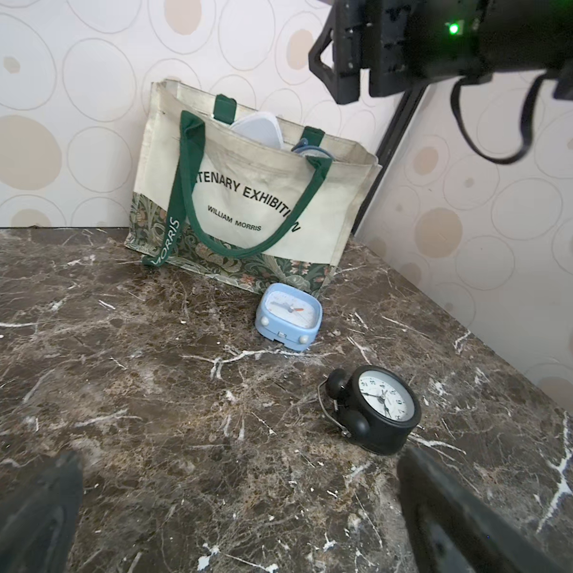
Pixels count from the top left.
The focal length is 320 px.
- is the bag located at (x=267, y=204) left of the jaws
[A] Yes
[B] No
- [B]
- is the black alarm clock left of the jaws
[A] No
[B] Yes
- [A]
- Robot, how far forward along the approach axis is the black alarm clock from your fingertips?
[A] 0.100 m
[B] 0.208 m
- [B]
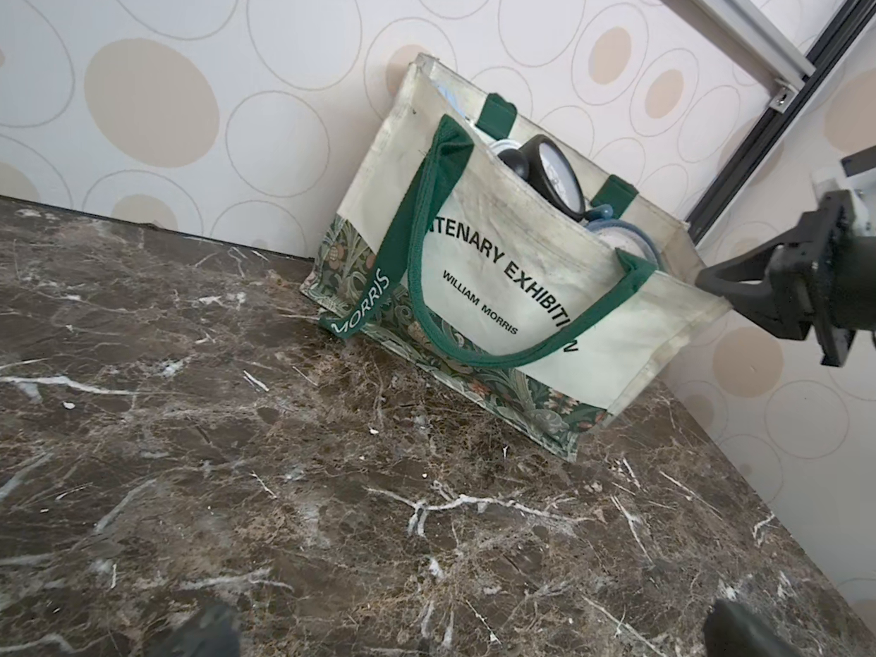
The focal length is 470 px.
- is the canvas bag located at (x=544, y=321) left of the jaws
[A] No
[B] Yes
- [A]
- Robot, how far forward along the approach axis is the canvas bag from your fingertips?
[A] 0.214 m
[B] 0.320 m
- [B]
